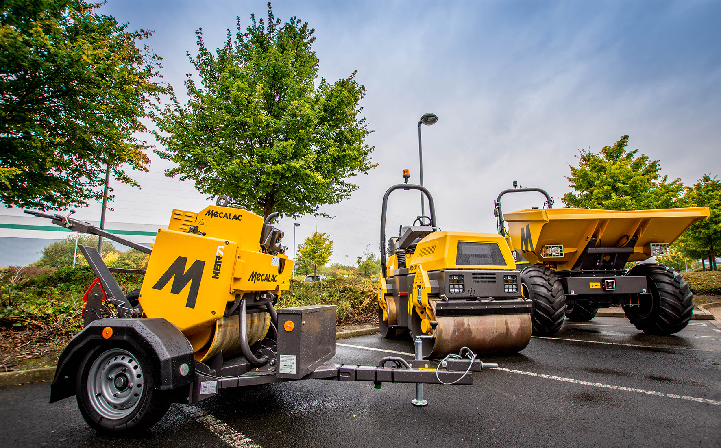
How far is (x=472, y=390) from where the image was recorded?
12.6 ft

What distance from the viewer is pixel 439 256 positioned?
5.15 m

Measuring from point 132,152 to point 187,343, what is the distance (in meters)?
8.72

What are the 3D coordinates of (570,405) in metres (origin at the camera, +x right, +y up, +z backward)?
(2.04, -1.76, -3.32)

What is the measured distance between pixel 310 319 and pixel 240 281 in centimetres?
74

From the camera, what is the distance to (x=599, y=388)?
150 inches

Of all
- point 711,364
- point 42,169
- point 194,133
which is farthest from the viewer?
point 194,133

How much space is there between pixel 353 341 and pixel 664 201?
666 inches

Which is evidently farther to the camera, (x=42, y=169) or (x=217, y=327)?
(x=42, y=169)

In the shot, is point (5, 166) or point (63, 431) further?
point (5, 166)

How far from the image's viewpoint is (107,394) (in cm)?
288

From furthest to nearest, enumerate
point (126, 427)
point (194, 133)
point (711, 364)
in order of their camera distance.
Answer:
point (194, 133)
point (711, 364)
point (126, 427)

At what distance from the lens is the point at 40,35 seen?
23.2 feet

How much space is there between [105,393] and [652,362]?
669 cm

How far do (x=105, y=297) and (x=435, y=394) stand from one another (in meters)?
3.56

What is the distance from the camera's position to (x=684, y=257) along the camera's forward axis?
92.2 ft

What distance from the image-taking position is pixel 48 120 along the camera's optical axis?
26.2 feet

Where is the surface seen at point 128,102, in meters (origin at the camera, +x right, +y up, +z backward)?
(-6.35, 3.32, -9.38)

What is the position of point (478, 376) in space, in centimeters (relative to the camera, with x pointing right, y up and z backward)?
(152, -195, -439)

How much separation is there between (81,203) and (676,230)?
14746 mm

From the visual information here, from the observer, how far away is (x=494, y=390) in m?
3.82

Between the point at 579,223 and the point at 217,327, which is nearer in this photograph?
the point at 217,327

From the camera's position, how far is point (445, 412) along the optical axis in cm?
317
